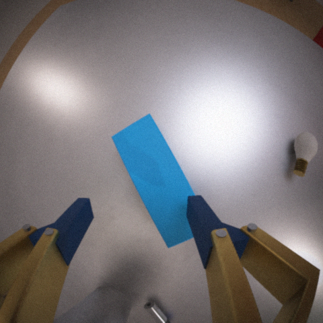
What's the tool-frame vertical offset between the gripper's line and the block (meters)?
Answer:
Up by 0.009 m.
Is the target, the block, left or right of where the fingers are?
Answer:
Right.
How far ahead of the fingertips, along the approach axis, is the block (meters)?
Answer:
0.028 m.
